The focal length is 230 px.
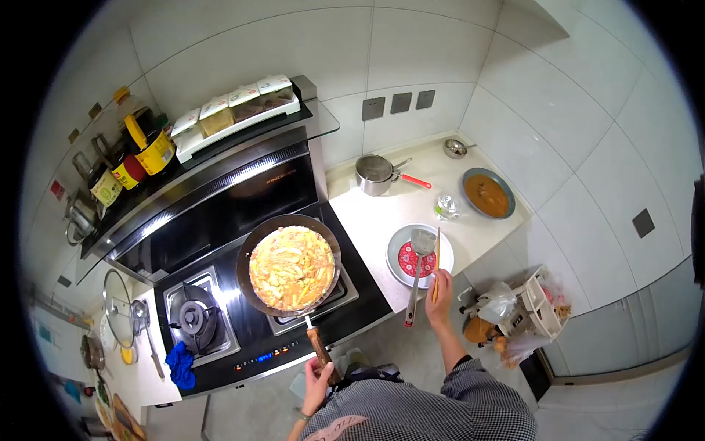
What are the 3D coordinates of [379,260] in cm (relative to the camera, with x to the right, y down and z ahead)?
(5.0, 9.7, 77.6)

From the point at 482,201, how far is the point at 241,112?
36.22 inches

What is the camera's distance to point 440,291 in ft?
1.808

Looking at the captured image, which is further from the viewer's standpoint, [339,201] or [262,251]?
[339,201]

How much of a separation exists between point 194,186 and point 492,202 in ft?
3.448

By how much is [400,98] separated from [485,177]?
52.9 centimetres

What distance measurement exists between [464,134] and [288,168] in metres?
0.929

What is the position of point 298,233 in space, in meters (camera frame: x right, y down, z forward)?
(-0.216, 0.003, 0.715)

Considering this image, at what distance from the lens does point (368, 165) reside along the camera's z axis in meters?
0.816

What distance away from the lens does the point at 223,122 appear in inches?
14.77

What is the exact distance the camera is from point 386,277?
74.7cm

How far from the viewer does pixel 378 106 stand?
724 mm

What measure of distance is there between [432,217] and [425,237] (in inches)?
4.83

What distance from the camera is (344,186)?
0.910 metres

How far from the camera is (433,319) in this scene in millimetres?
538

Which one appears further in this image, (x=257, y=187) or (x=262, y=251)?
(x=257, y=187)

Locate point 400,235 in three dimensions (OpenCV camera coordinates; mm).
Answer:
(125, 10, 782)

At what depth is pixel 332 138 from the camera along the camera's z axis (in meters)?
0.794

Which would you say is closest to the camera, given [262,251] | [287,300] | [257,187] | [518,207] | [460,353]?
[460,353]

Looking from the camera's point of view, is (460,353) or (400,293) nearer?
(460,353)

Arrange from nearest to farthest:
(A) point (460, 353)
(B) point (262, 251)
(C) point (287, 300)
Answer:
(A) point (460, 353) → (C) point (287, 300) → (B) point (262, 251)

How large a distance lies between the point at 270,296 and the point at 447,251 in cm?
59.9

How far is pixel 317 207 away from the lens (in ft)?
2.894
